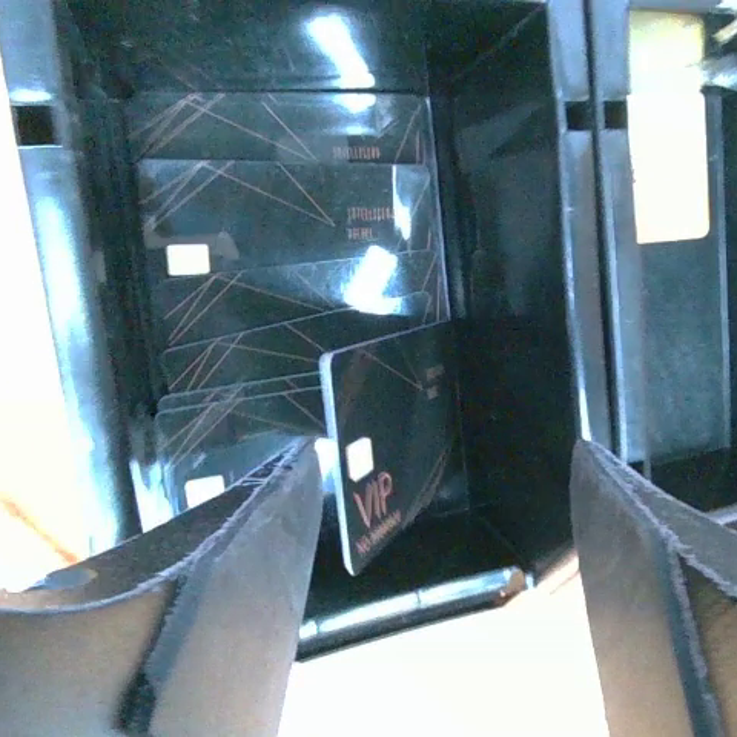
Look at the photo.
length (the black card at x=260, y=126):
8.9 cm
